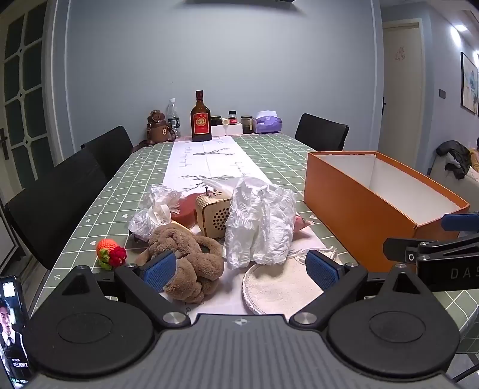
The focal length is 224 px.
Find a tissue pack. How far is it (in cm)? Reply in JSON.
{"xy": [267, 124], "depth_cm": 115.9}
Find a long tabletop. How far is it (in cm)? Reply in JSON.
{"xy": [270, 149], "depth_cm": 88.4}
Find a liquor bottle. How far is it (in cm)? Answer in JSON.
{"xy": [200, 117], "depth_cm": 99.7}
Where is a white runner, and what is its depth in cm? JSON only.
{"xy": [206, 161], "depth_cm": 75.7}
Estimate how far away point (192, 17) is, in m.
0.88
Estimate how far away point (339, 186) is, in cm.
35.0
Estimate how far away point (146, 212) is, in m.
0.35
